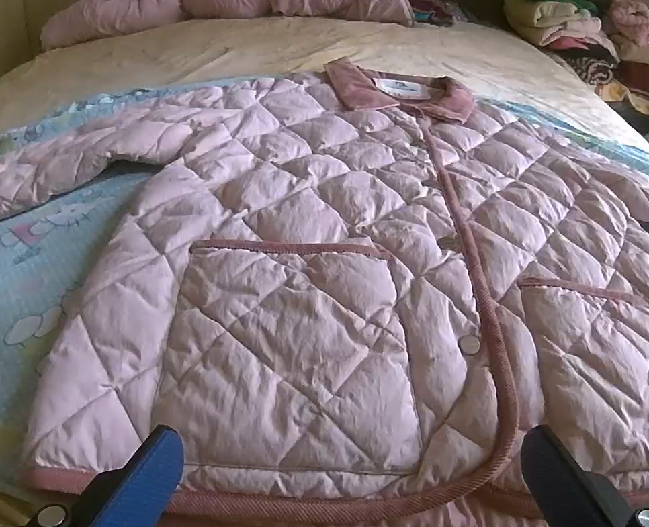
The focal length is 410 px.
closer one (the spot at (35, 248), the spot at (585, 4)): spot at (35, 248)
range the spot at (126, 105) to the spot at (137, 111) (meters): 0.118
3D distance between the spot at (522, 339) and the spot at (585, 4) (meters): 1.845
